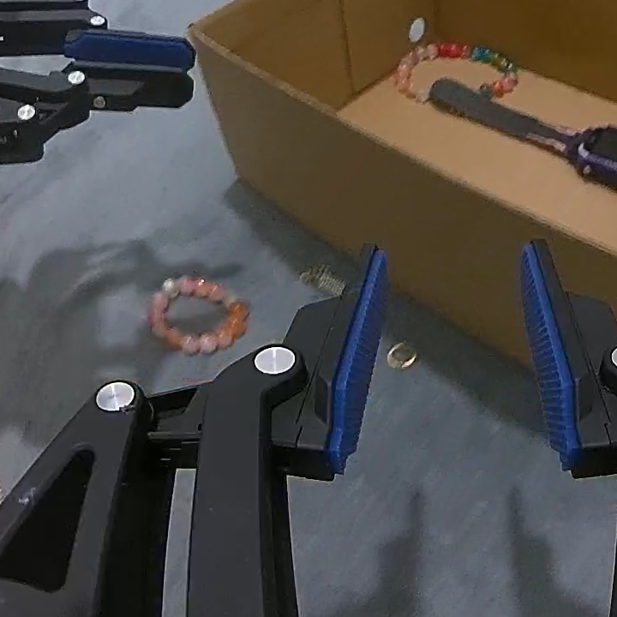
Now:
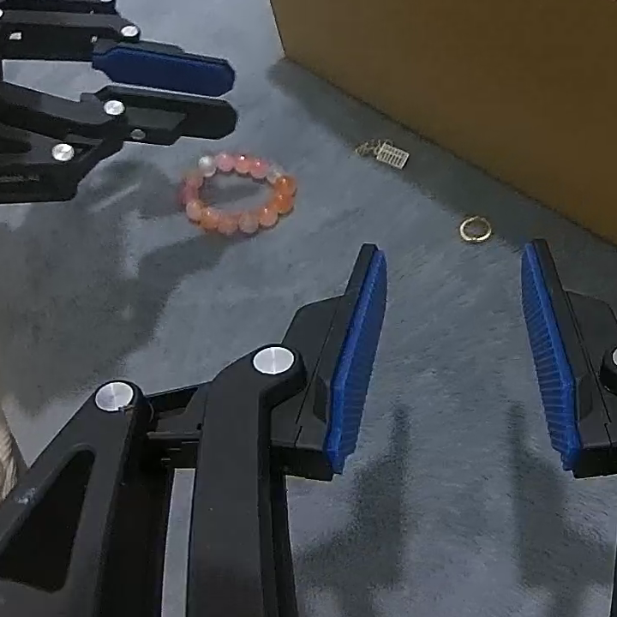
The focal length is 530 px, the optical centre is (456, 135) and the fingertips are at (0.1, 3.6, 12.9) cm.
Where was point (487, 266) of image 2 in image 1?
[412, 386]
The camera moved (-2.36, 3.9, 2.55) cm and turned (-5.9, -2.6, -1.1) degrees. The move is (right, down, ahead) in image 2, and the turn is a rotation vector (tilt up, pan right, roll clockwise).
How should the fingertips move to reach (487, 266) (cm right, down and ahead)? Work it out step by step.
Same point in image 1: (412, 386)
Lens distortion: too large to triangulate
Depth by eye ≈ 20.4 cm
Right of the camera = (x - centre x) * depth / focal length = (487 - 456) * 20.4 / 530 = 1.2 cm
Down from the camera = (y - centre y) * depth / focal length = (266 - 135) * 20.4 / 530 = 5.0 cm
From the fingertips = (right, down, depth) - fingertips = (1.2, 5.0, 20.4) - (0.1, 3.6, 12.9) = (1.1, 1.4, 7.5) cm
Between the fingers? no
